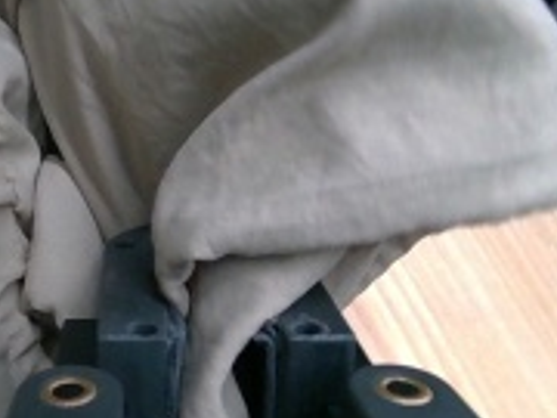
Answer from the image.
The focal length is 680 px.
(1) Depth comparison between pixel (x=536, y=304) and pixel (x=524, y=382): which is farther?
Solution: pixel (x=536, y=304)
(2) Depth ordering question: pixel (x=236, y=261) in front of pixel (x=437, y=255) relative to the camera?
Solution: yes
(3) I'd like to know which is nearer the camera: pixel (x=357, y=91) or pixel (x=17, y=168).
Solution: pixel (x=357, y=91)
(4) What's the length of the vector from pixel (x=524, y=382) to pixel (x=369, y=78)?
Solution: 0.220 metres
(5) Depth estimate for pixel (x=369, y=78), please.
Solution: 0.089 metres
